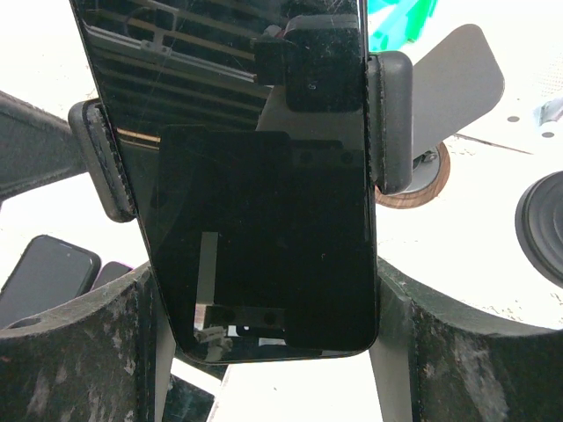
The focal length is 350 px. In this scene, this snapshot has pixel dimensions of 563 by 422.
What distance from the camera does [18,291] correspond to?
0.31 meters

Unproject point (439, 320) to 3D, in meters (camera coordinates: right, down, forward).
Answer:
(0.033, 0.023, 0.073)

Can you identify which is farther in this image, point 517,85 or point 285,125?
point 517,85

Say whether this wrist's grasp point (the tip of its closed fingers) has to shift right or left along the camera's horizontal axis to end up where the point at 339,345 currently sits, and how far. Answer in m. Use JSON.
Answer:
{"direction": "right", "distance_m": 0.024}

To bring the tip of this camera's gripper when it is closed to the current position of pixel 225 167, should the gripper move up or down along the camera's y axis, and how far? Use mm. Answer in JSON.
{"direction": "up", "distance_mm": 32}

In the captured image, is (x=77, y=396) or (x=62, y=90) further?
(x=62, y=90)

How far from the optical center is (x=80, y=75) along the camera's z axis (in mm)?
398

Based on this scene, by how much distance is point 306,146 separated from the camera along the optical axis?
0.09 meters

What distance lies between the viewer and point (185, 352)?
0.12 metres

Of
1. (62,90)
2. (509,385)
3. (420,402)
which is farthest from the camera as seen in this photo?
(62,90)

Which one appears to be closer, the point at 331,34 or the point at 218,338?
the point at 331,34

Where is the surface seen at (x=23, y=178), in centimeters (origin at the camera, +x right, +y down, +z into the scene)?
(-9.4, -1.3, 12.3)

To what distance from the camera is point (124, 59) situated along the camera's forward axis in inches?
3.38

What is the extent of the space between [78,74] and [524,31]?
50.2 cm

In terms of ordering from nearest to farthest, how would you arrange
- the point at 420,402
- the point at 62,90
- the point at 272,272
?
the point at 420,402 < the point at 272,272 < the point at 62,90

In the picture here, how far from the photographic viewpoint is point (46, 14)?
43.4 centimetres

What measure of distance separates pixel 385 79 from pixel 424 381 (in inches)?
2.76

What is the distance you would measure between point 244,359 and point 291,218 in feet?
0.18

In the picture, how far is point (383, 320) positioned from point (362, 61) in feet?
0.25

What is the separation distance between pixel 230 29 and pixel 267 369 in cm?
26.3

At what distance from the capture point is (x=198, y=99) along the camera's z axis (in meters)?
0.09

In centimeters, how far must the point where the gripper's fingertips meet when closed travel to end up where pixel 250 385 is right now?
17.8

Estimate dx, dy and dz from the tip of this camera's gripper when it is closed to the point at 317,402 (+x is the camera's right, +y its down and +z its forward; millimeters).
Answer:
(32, 130, 122)

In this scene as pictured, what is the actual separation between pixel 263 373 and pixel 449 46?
28.1cm

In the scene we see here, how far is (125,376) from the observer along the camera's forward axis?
3.54 inches

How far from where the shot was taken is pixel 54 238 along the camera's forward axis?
0.32 metres

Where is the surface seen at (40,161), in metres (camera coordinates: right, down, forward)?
(-0.090, -0.019, 0.125)
